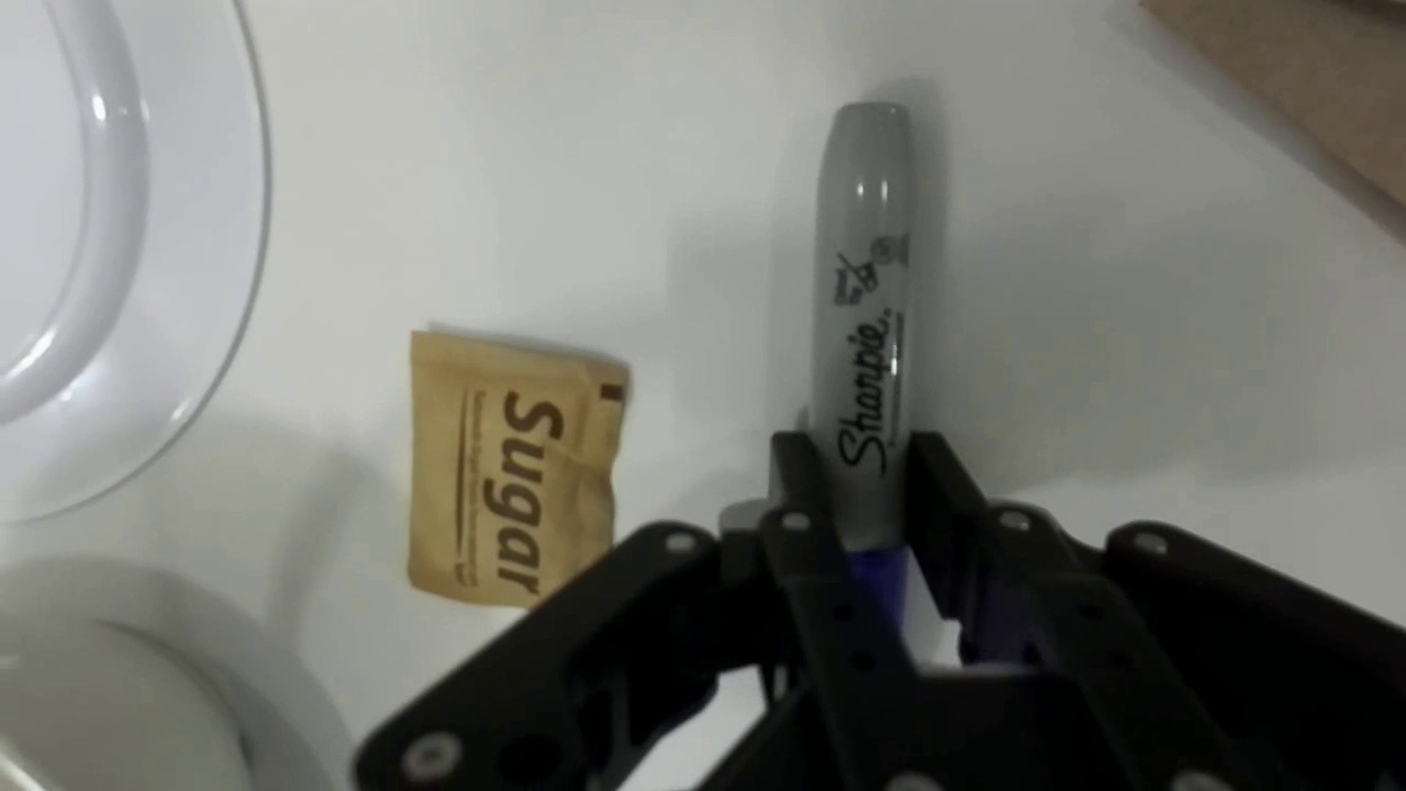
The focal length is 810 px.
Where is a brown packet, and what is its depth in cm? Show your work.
Position in the image: (520, 408)
Edge pixels: (412, 464), (610, 483)
Span in the image = √((610 − 412)² + (483 − 464)²) = 199 px
Real span ≈ 4.4 cm
Depth = focal length × real span ÷ span in the image = 810 × 4.4 ÷ 199 = 17.9 cm
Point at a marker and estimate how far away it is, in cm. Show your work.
Position in the image: (866, 168)
Edge pixels: (813, 359), (906, 360)
Span in the image = √((906 − 813)² + (360 − 359)²) = 93 px
Real span ≈ 1.7 cm
Depth = focal length × real span ÷ span in the image = 810 × 1.7 ÷ 93 = 14.8 cm
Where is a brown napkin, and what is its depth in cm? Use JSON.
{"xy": [1310, 51], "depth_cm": 14.3}
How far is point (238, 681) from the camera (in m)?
0.199
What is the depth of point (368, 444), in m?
0.179
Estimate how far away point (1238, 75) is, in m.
0.145
